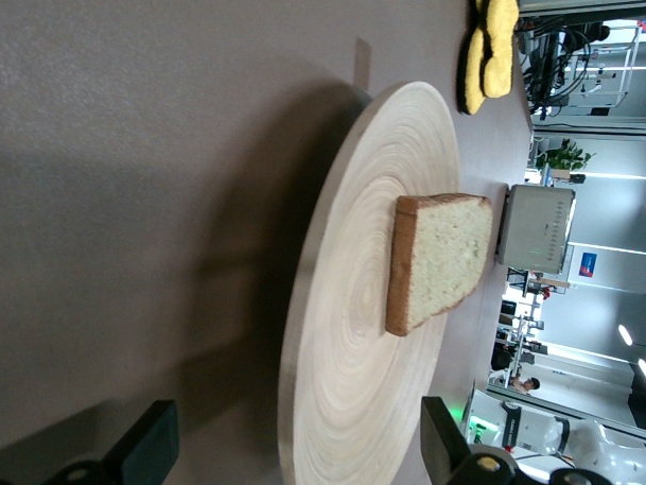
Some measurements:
the bread at [440, 258] distance to camera: 14.0 inches
camera depth of the surface at [298, 362]: 6.5 inches
camera-to-plate at [345, 353] distance: 11.2 inches
depth at the surface at [39, 284]: 4.5 inches
